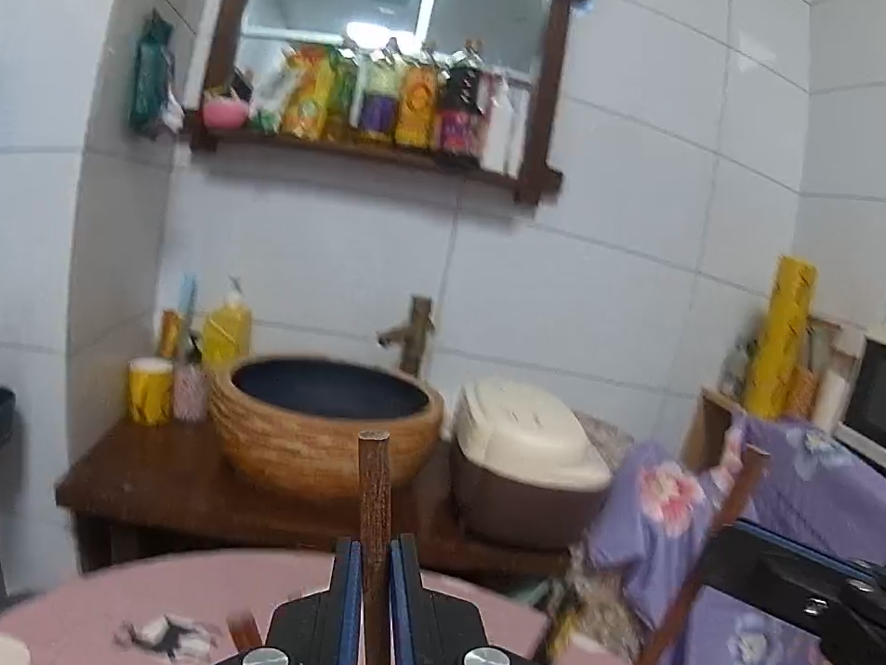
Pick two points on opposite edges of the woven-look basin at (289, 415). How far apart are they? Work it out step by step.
True size ≈ 34.2 cm
Edges: (211, 415), (434, 443)
Apparent size = √((434 - 211)² + (443 - 415)²) = 225 px
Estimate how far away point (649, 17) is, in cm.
95.6
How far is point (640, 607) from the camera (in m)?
0.78
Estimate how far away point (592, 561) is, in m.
0.81
